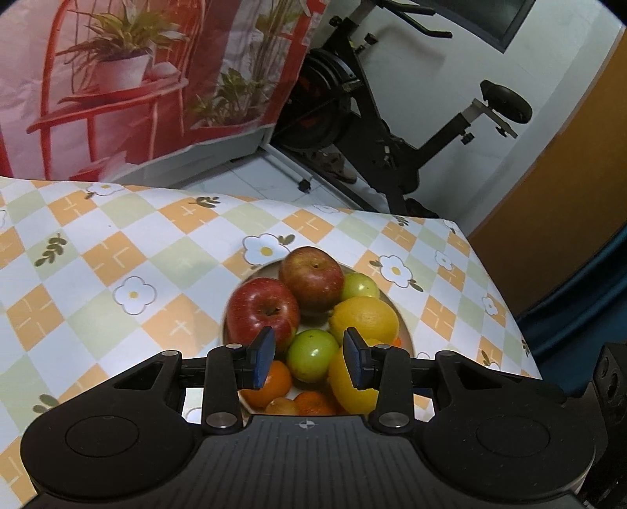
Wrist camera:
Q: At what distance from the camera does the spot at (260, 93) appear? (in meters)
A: 0.933
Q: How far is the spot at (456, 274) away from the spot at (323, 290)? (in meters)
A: 0.301
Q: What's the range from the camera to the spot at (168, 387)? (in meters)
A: 0.074
